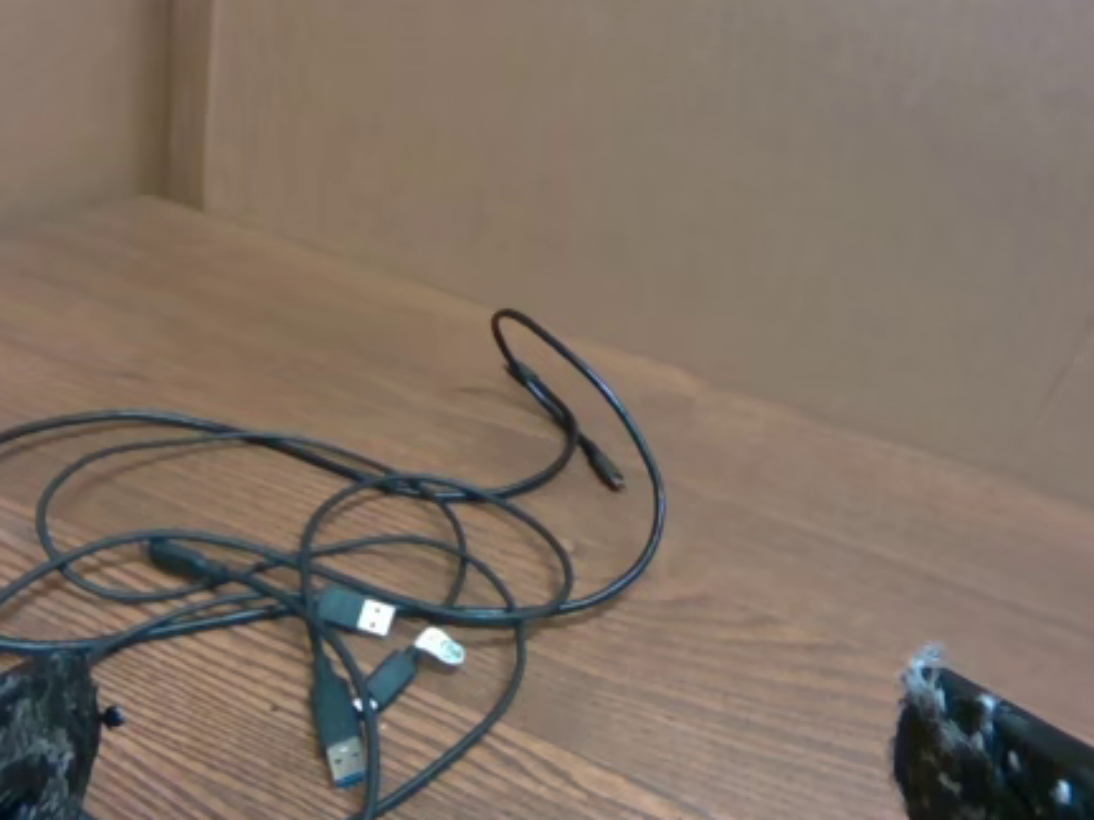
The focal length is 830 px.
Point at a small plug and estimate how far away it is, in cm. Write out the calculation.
Location: (350, 611)
Edge pixels: (316, 598), (390, 625)
Size in the image = sqrt((390 - 316)^2 + (625 - 598)^2) = 79 px
Actual size ≈ 3.2 cm
Depth = focal length * actual size / size in the image = 830 * 3.2 / 79 = 33.6 cm
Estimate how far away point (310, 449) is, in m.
0.433
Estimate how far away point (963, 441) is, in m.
0.582
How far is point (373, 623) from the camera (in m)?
0.330
